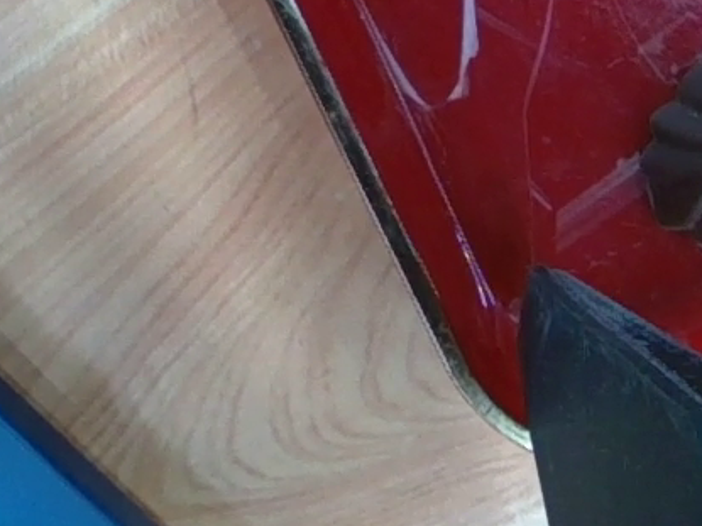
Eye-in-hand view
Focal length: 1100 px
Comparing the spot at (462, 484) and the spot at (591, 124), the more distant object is the spot at (462, 484).
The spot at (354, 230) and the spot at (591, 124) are 4 centimeters apart.
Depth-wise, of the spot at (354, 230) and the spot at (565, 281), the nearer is the spot at (565, 281).
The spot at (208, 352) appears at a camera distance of 17 centimeters.
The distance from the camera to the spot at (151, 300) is 16 centimeters.
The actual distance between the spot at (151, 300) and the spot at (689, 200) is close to 8 centimeters.
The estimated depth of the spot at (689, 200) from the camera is 15 centimeters.
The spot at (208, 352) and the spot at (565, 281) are 6 centimeters apart.
